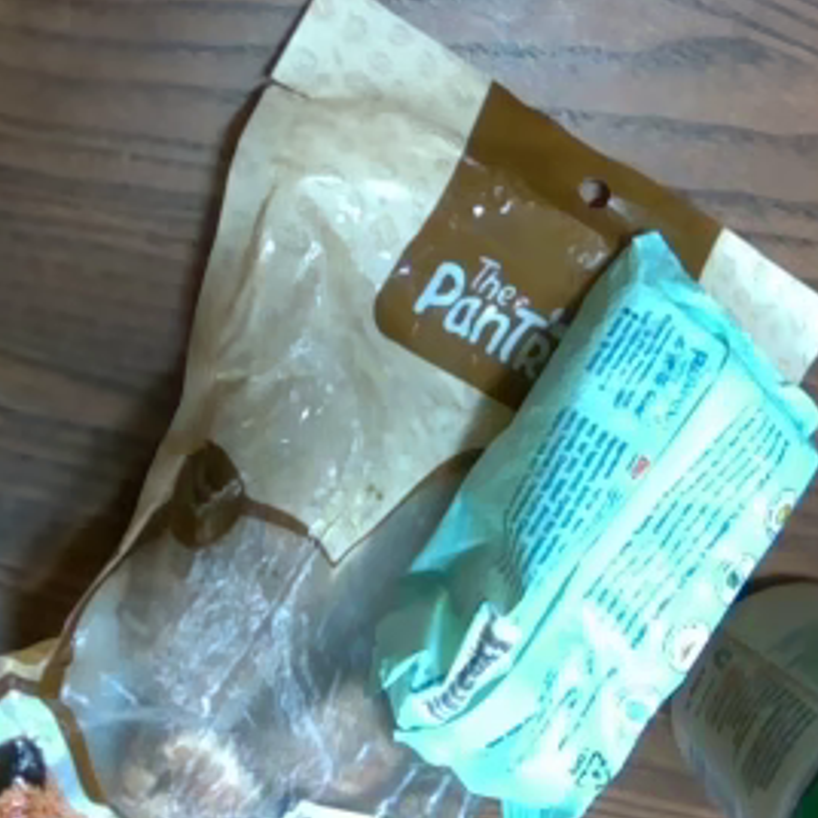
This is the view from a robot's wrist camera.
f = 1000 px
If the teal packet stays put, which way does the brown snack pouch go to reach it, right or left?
right
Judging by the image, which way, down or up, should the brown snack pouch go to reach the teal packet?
up
